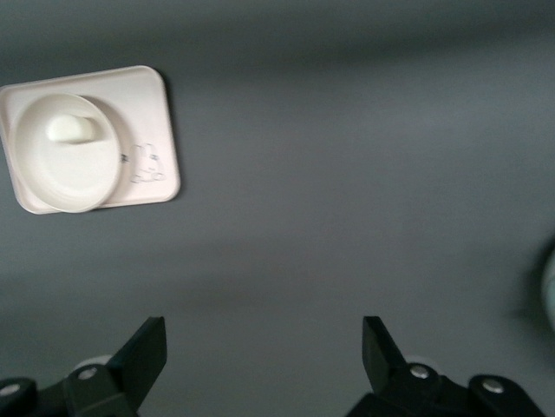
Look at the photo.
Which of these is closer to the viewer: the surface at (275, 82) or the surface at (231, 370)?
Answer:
the surface at (275, 82)
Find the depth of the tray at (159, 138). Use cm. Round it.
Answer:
around 55 cm
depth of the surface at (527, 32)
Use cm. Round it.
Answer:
around 47 cm
